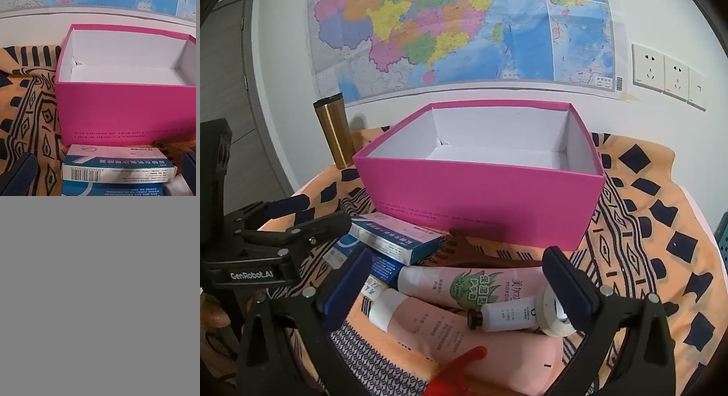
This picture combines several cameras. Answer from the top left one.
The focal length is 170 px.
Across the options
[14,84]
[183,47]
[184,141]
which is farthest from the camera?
[183,47]

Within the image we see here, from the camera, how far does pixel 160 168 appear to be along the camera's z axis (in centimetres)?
15.8

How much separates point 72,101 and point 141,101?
75mm

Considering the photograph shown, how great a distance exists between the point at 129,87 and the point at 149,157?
0.083 metres

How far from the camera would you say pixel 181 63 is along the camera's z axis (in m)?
0.418

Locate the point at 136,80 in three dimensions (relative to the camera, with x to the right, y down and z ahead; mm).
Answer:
(86, -41, 380)

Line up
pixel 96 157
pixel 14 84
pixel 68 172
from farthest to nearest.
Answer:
pixel 14 84 → pixel 96 157 → pixel 68 172

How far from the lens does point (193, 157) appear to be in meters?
0.091

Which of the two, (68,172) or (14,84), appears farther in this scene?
(14,84)

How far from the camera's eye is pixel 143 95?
0.596ft

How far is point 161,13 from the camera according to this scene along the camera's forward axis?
38.0cm

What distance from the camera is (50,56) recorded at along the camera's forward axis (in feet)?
1.310

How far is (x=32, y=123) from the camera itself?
0.263 m

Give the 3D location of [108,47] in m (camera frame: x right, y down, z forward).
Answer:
(0.023, -0.118, 0.388)

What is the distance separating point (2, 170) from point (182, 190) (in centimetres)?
21.9

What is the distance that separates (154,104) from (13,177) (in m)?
0.162

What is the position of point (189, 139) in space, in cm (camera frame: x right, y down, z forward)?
(14.6, 6.7, 24.5)

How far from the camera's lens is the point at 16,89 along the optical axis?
0.342m

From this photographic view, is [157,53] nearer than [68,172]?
No

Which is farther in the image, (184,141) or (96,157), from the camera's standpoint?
(184,141)

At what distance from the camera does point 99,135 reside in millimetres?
219

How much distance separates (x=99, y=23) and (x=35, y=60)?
0.180m

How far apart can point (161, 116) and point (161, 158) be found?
0.174 ft
